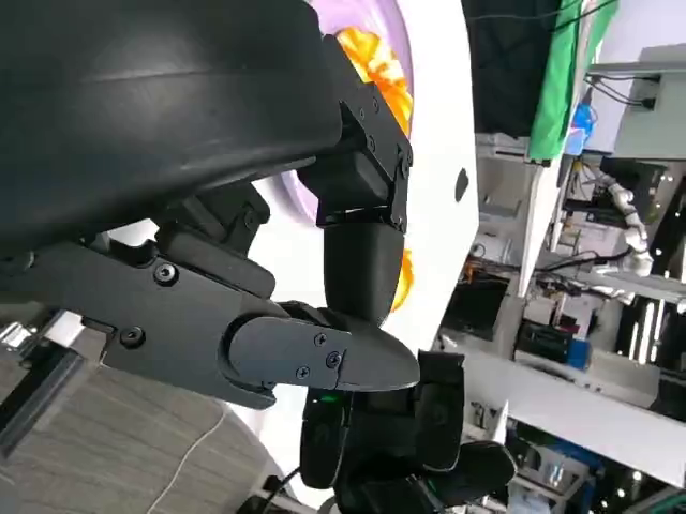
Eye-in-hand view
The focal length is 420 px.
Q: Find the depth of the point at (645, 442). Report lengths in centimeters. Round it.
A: Its depth is about 228 cm.
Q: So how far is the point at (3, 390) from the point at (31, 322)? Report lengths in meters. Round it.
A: I'd say 0.16 m.
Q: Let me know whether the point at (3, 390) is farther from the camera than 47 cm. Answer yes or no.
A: yes
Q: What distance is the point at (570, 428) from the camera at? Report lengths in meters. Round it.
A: I'd say 2.46 m.
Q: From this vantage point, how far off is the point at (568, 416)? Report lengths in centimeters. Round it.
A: Somewhere near 247 cm.
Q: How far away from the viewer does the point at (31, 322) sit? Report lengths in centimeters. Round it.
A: I'd estimate 81 cm.
